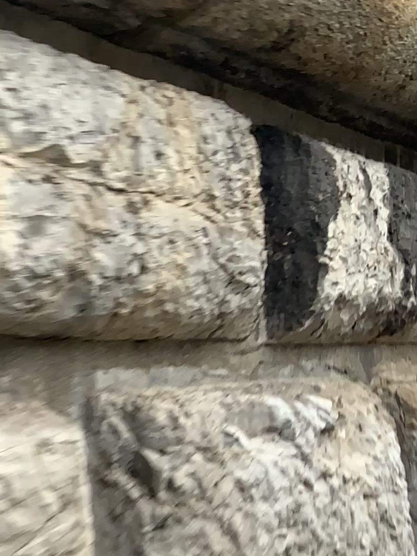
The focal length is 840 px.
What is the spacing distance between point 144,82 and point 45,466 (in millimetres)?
483

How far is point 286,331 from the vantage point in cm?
133

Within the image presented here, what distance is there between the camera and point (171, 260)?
1.03 m

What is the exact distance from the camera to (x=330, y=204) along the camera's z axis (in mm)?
1363

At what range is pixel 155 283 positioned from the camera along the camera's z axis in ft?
3.31

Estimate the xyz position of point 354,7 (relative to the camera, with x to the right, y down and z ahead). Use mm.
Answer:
(206, -386, 1248)

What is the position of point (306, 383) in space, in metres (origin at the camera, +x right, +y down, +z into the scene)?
(0.15, 0.17, 1.34)

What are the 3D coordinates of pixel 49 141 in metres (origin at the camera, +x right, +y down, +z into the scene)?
(-0.17, -0.14, 0.89)

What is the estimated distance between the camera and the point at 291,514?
1.14 m

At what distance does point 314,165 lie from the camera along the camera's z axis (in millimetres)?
1333

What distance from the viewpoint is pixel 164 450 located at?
0.98 metres

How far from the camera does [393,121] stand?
1.69 meters

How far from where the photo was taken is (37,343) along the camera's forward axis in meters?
0.97
